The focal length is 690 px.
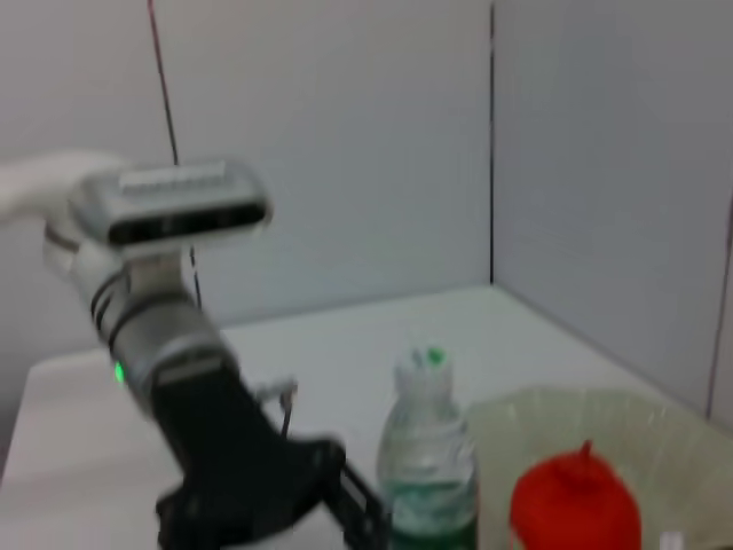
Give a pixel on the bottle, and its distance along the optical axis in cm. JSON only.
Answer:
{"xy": [431, 470], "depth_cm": 37.8}

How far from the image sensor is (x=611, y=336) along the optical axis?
74.5cm

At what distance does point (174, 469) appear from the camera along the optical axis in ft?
1.948

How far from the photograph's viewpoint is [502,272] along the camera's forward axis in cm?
95.4

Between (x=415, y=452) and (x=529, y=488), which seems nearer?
(x=415, y=452)

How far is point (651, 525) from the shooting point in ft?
1.614

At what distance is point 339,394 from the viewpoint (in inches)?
27.62

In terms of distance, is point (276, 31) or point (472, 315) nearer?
point (276, 31)

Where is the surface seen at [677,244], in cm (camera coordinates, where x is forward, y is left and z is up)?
(62.6, -27.1, 2.9)

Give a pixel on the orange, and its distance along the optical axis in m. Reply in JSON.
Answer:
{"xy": [573, 504], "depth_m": 0.443}

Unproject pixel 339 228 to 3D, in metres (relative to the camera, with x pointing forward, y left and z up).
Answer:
(0.890, 0.045, 0.062)

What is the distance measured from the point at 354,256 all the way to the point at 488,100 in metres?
0.264

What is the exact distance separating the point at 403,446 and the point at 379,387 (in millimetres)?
331

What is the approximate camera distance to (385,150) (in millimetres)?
873

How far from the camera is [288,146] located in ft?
2.737

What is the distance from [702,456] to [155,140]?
627 mm

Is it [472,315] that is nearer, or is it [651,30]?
[651,30]

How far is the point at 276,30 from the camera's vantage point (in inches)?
31.01

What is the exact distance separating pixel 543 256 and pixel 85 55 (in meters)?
0.561
